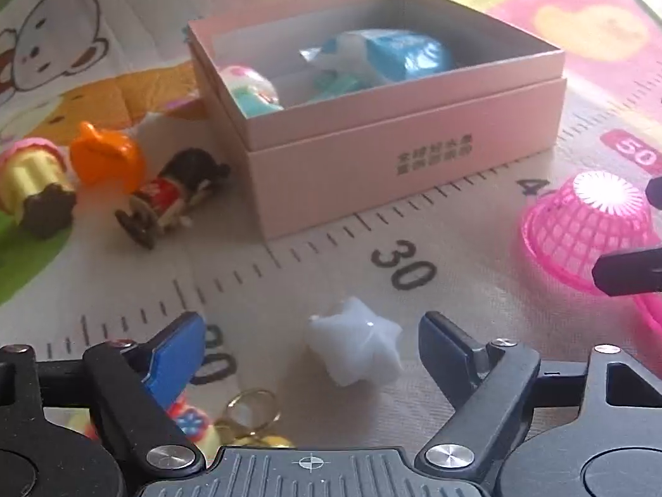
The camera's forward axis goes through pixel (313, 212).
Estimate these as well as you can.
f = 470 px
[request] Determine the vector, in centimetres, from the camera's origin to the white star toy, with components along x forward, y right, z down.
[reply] (15.7, 1.6, 4.7)
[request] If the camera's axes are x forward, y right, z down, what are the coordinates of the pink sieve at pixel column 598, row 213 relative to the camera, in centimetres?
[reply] (18.5, 13.0, 0.4)
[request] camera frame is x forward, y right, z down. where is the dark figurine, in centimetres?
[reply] (25.6, -6.6, -1.5)
